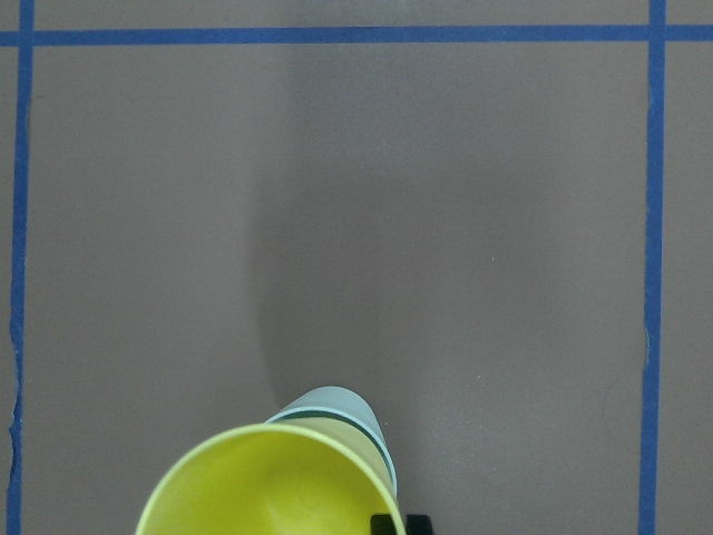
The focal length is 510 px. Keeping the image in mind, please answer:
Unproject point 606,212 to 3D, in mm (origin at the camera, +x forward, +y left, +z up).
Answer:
(323, -157, 33)

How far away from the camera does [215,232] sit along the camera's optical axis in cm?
33.5

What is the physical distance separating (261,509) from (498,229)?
0.21 metres

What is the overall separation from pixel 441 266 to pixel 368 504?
0.16 metres

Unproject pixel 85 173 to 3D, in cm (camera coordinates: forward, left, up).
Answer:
(33.8, 17.9, 6.1)

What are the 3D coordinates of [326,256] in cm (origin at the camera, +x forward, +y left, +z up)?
(33.2, 1.9, 0.6)

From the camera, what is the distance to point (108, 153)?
13.28 inches

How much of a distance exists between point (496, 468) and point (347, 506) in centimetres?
14.2

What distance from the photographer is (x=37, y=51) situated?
1.112ft

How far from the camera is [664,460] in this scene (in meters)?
0.32

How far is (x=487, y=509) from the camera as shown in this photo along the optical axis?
1.077 feet

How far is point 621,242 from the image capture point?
1.059 feet

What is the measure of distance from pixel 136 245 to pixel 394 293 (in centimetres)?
17.2

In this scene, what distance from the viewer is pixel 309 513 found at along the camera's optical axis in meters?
0.23

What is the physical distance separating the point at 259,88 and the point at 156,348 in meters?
0.18

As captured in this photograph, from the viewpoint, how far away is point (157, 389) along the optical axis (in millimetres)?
338

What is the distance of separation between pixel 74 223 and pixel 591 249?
33.5 cm

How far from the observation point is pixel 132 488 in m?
0.34
